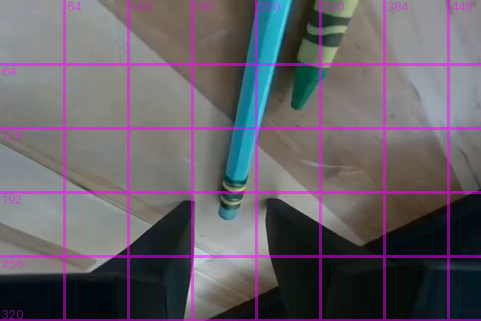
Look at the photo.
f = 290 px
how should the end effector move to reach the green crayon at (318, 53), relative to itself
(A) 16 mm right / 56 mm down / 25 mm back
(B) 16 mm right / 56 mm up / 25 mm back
B

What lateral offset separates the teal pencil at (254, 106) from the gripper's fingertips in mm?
3 mm right

